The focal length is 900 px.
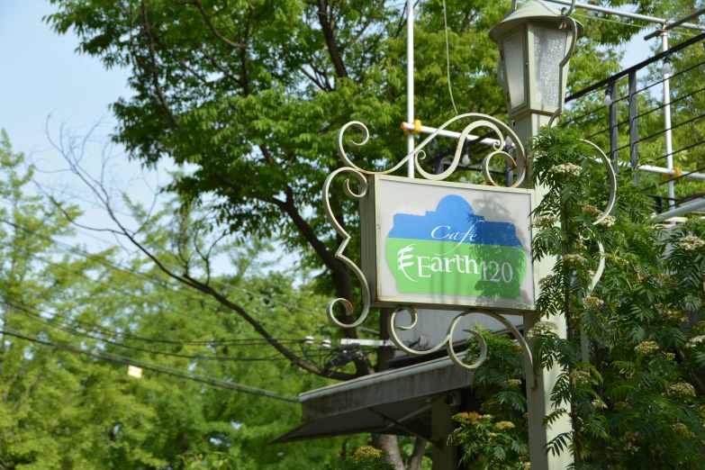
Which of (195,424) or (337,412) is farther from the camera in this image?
(195,424)

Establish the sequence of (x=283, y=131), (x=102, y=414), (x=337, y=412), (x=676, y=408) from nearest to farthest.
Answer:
(x=676, y=408), (x=337, y=412), (x=283, y=131), (x=102, y=414)

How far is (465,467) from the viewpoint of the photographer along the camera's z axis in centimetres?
924

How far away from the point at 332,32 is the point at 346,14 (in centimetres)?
43

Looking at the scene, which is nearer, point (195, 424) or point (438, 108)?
point (438, 108)

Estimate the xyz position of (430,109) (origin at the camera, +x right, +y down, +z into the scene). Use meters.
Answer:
(1.39, -2.23, 16.05)

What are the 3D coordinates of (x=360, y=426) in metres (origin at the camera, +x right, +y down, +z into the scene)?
(0.10, 2.30, 10.88)

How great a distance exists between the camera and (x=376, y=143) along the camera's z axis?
15.7m

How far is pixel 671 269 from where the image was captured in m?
4.48

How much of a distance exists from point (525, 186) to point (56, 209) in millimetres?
23172

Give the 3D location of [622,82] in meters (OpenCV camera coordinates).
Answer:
(6.38, -3.60, 21.33)

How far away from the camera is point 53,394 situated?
22531 mm

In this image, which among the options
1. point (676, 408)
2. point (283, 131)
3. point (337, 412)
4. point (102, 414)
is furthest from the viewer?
point (102, 414)

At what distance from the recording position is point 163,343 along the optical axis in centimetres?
2716

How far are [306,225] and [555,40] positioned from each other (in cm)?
1187

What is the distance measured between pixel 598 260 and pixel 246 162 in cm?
1138

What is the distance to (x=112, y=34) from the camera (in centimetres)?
1712

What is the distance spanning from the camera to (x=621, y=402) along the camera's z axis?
13.5 ft

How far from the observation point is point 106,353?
84.6ft

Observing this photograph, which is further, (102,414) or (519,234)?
(102,414)

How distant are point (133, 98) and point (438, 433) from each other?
1088 centimetres

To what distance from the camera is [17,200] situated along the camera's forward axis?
82.7 ft

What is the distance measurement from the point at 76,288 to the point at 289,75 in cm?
1123
